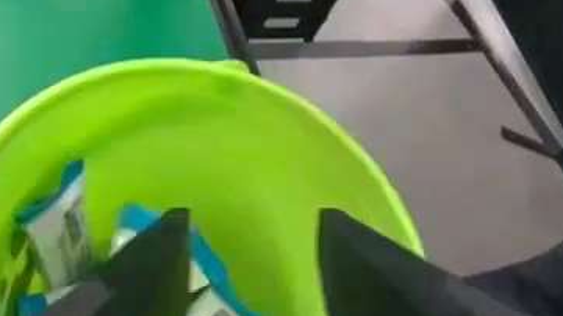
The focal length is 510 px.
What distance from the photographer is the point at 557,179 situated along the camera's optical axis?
1.763 meters

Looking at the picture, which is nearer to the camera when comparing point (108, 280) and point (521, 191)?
point (108, 280)

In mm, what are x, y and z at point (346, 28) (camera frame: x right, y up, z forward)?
(217, 448, 1794)

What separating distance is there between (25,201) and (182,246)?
0.344 feet

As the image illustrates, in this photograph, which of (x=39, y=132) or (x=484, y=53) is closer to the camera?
(x=39, y=132)

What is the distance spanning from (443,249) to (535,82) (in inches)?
36.06

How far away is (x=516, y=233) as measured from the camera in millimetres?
1560

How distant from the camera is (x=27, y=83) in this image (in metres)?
0.279

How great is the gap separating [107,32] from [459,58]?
70.57 inches

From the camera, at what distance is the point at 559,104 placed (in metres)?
1.898

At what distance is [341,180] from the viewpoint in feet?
0.648

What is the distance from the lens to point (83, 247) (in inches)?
7.44

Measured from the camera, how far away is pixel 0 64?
27.9 centimetres

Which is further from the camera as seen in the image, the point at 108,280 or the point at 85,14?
the point at 85,14

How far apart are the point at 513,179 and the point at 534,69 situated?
1.757ft

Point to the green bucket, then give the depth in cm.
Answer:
[241,129], 20.4 cm

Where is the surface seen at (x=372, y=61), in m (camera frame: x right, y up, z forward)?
(0.298, 0.323, 1.746)

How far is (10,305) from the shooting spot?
170 millimetres
